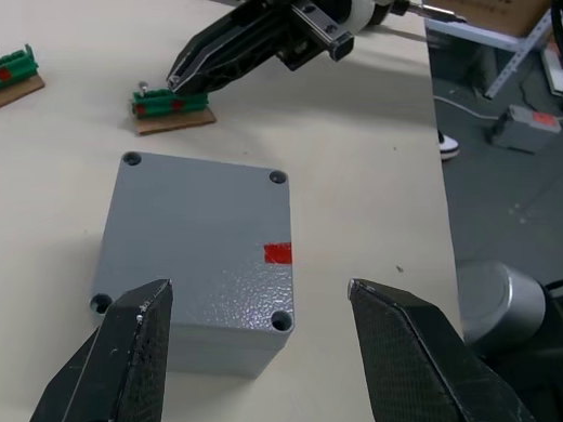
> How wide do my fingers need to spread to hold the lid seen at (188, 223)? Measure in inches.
Around 2.8 in.
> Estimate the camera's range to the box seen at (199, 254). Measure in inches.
Around 6.3 in.
